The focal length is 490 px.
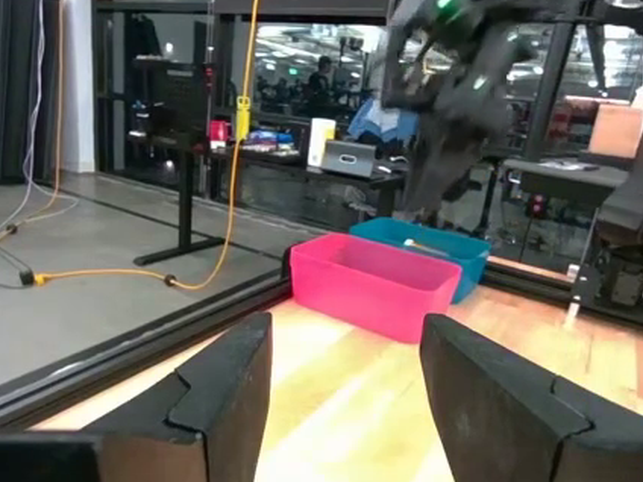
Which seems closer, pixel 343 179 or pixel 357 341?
pixel 357 341

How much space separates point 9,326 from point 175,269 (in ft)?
3.270

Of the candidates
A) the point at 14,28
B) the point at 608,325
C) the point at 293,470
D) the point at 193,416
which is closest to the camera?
the point at 193,416

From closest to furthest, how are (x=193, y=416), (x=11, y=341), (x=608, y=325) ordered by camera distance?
(x=193, y=416) < (x=608, y=325) < (x=11, y=341)

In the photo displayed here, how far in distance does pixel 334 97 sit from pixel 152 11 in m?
1.541

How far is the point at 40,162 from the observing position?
372.6cm

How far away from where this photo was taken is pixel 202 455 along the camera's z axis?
0.193 feet

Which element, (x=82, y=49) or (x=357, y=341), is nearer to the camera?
(x=357, y=341)

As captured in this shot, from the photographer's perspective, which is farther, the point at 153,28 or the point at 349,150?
the point at 153,28

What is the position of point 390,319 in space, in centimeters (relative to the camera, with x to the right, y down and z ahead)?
(7.5, 8.6, 54.2)

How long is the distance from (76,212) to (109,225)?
12.53 inches

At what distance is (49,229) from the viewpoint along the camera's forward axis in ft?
9.954

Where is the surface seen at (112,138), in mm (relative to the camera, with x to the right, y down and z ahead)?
(-1789, -876, 4159)

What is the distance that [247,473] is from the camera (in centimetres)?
8.2

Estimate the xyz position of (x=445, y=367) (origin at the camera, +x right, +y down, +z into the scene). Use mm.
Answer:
(23, 23, 91)

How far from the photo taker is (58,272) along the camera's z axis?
2454mm

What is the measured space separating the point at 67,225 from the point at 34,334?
1.496 meters

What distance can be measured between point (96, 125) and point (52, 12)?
2.870 ft

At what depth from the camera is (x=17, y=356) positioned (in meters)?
1.706

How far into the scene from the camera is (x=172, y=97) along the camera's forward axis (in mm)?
2436

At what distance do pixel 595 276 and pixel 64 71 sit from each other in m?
4.163

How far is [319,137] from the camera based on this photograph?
2320 millimetres

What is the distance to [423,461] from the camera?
36.5cm
